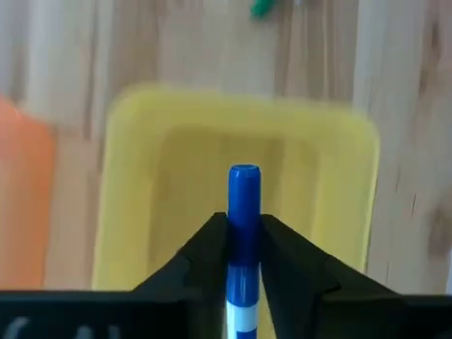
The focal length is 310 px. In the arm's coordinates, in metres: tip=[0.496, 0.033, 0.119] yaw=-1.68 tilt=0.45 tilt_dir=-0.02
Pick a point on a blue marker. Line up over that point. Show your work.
Blue marker: at (243, 177)
Spot straight below the gripper: (248, 231)
Gap right in the image ≈ -0.002 m
Gap up in the image ≈ 0.017 m
Image right, in the arm's axes = (cos(yaw), sin(yaw)) = (cos(-1.68), sin(-1.68)) = (-0.109, -0.994)
Image up, in the arm's axes = (-sin(yaw), cos(yaw)) = (0.994, -0.109)
Move = gap right × image right + gap up × image up = -0.002 × (-0.109, -0.994) + 0.017 × (0.994, -0.109) = (0.017, 0.000) m
Goal = tip + move = (0.496, 0.033) + (0.017, 0.000) = (0.513, 0.033) m
Length of the move = √(0.017² + 0.000²) = 0.017 m
Lined up to begin with (within 0.02 m)? 0.017 < 0.02, so yes
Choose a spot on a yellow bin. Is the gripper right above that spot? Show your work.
Yellow bin: at (182, 134)
Spot straight below the gripper: (248, 231)
Gap right in the image ≈ -0.038 m
Gap up in the image ≈ 0.056 m
Image right, in the arm's axes = (cos(yaw), sin(yaw)) = (cos(-1.68), sin(-1.68)) = (-0.109, -0.994)
Image up, in the arm's axes = (-sin(yaw), cos(yaw)) = (0.994, -0.109)
Move = gap right × image right + gap up × image up = -0.038 × (-0.109, -0.994) + 0.056 × (0.994, -0.109) = (0.060, 0.032) m
Goal = tip + move = (0.496, 0.033) + (0.060, 0.032) = (0.556, 0.065) m
Length of the move = √(0.060² + 0.032²) = 0.068 m
Lined up (within 0.02 m)? 0.068 ≥ 0.02, so no
